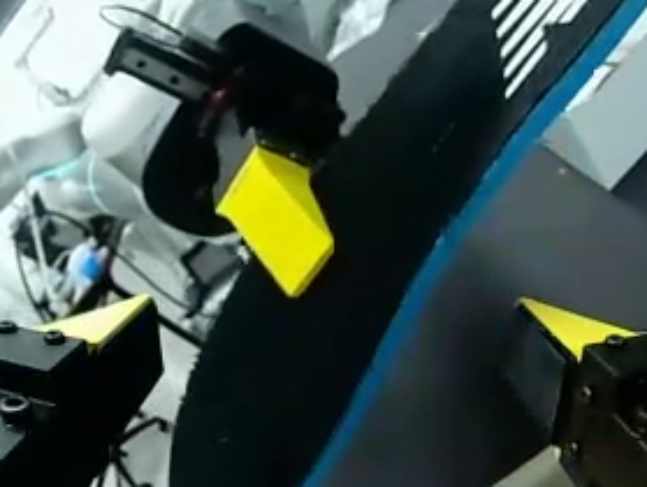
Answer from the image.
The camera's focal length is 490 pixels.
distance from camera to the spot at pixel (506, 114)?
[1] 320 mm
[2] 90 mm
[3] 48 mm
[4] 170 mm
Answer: 2
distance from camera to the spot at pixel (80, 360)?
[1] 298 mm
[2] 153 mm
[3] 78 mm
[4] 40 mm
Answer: 3
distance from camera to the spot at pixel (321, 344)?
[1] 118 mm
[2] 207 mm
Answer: 1
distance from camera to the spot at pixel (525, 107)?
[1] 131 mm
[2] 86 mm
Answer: 2
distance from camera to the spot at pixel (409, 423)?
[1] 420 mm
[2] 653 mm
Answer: 1
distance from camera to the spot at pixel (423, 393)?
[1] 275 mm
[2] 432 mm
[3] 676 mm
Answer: 2
